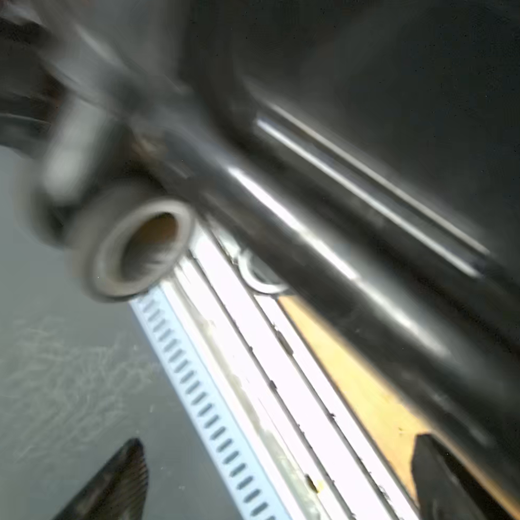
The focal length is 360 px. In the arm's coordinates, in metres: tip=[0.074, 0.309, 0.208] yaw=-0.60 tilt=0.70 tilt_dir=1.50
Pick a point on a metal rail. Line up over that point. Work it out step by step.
Metal rail: pixel (225, 377)
Going straight down, the gripper lands at: (369, 358)
Offset right in the picture ~ -0.125 m
Offset up in the picture ~ -0.023 m
Picture right, in the arm's axes = (cos(yaw), sin(yaw)) = (cos(-0.60), sin(-0.60)) = (0.825, -0.565)
Picture up, in the arm's axes = (-sin(yaw), cos(yaw)) = (0.565, 0.825)
Move = offset right * picture right + offset up * picture up = -0.125 * (0.825, -0.565) + (-0.023) * (0.565, 0.825) = (-0.116, 0.052) m
New position = tip + move = (0.074, 0.309) + (-0.116, 0.052) = (-0.042, 0.361) m
Distance to move = sqrt((-0.116)**2 + 0.052**2) = 0.127 m
Lined up before moving (within 0.02 m)? 0.127 >= 0.02, so no
